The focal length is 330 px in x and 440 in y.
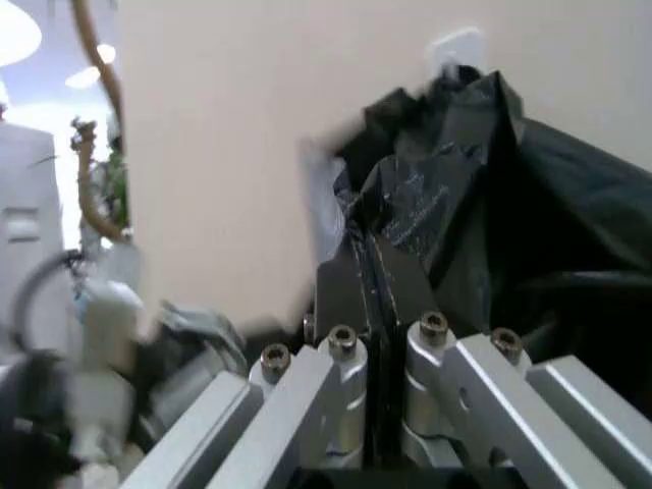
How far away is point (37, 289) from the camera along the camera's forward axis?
939 mm

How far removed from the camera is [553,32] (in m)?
0.288

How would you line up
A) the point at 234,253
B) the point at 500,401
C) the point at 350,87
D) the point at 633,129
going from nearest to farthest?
the point at 500,401, the point at 633,129, the point at 350,87, the point at 234,253

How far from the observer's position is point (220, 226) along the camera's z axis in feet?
1.618

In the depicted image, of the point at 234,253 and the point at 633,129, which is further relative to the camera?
the point at 234,253

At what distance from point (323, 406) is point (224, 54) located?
0.486 metres

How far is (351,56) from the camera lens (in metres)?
0.383

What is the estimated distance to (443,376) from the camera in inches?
3.25

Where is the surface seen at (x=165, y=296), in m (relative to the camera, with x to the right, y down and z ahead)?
(-0.266, 0.063, 0.566)

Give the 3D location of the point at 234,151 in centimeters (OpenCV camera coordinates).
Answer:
(-12.4, -10.2, 47.4)

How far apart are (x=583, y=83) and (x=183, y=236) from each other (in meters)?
0.519

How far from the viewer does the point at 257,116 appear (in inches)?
17.82

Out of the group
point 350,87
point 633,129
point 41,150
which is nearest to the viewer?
point 633,129

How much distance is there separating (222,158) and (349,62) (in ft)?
0.703

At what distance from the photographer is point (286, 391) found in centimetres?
7.1

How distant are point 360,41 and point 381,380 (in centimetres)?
35.0

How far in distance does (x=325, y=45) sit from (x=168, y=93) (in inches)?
11.34

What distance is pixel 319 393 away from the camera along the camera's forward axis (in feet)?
0.235

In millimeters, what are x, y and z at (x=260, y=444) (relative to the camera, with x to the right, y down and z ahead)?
(-11, 27, 61)

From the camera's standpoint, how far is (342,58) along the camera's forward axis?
38.9 centimetres

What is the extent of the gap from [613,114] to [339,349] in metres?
0.315

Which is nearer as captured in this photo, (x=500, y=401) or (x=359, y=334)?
(x=500, y=401)

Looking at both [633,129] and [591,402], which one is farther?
[633,129]
